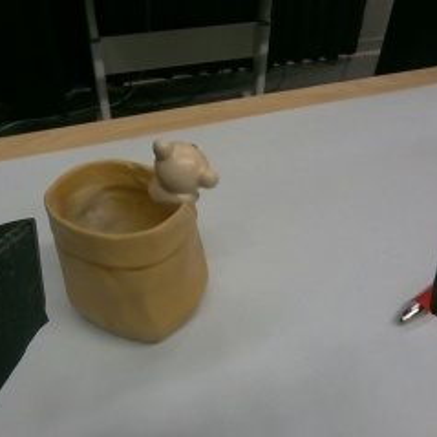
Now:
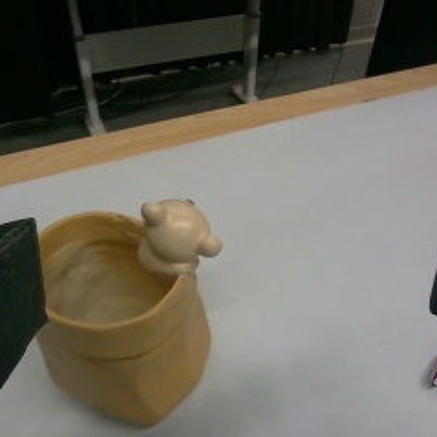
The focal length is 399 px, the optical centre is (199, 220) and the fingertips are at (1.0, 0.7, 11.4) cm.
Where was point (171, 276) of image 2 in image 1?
[175, 205]
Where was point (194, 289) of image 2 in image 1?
[194, 221]
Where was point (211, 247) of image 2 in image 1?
[209, 179]
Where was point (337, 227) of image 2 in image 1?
[330, 198]
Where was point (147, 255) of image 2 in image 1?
[156, 187]
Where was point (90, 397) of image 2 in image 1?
[102, 312]
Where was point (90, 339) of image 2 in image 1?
[106, 247]
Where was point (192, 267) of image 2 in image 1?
[193, 199]
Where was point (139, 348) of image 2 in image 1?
[147, 259]
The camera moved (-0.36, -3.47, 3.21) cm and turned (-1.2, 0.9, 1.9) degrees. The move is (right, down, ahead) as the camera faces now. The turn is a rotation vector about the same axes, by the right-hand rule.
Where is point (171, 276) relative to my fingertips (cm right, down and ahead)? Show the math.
Match in image 1: (175, 205)
Lens distortion: small
With the camera's turn undone = (175, 205) rotated by (1.2, -0.9, -1.9) degrees = (168, 198)
Parallax in y = 198 - 276 = -78 px
Pixels from centre = 198 - 220 = -22 px
Depth = (focal length × move down - pixels from centre × move ahead) / parallax = (399 × (-3.47) - (-22) × 3.21) / (-78) = (-1384.53 - (-70.62)) / (-78) = -1313.91 / (-78) = 16.8 cm
Right of the camera = (x - centre x) × depth / focal length = (171 - 199) × 16.8 / 399 = -1.2 cm
Down from the camera = (y - centre y) × depth / focal length = (276 - 220) × 16.8 / 399 = 2.4 cm
Offset = (right, down, depth) - fingertips = (-1.2, 2.4, 16.8) - (1.0, 0.7, 11.4) = (-2.2, 1.7, 5.4) cm
Would closing now pinch that exact spot? no
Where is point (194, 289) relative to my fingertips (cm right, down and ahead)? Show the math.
Match in image 1: (194, 221)
Lens distortion: small
With the camera's turn undone = (194, 221) rotated by (1.2, -0.9, -1.9) degrees = (188, 213)
Parallax in y = 213 - 289 = -76 px
Pixels from centre = 213 - 220 = -7 px
Depth = (focal length × move down - pixels from centre × move ahead) / parallax = (399 × (-3.47) - (-7) × 3.21) / (-76) = (-1384.53 - (-22.47)) / (-76) = -1362.06 / (-76) = 17.9 cm
Right of the camera = (x - centre x) × depth / focal length = (194 - 199) × 17.9 / 399 = -0.2 cm
Down from the camera = (y - centre y) × depth / focal length = (289 - 220) × 17.9 / 399 = 3.1 cm
Offset = (right, down, depth) - fingertips = (-0.2, 3.1, 17.9) - (1.0, 0.7, 11.4) = (-1.2, 2.4, 6.5) cm
Would closing now pinch that exact spot? no
